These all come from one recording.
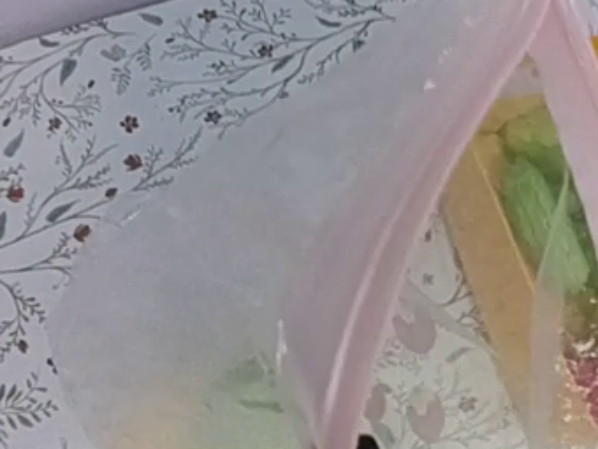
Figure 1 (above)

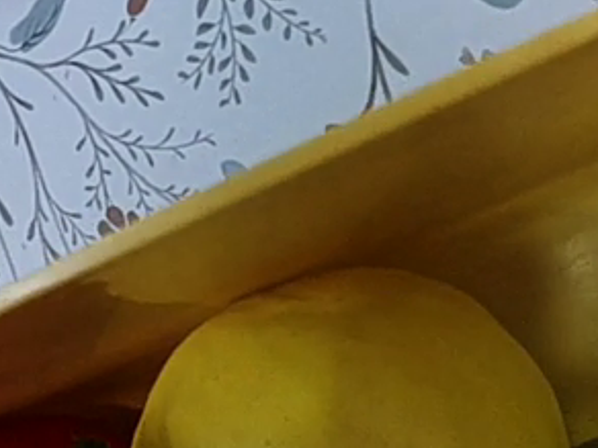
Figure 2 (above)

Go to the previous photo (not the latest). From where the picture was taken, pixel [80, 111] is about 51cm away.
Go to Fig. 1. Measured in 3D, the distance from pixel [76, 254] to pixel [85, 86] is 17cm.
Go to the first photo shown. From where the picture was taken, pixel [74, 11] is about 55cm away.
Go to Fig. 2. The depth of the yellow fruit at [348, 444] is 9cm.
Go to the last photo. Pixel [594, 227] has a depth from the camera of 15cm.
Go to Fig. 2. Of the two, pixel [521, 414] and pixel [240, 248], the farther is pixel [521, 414].
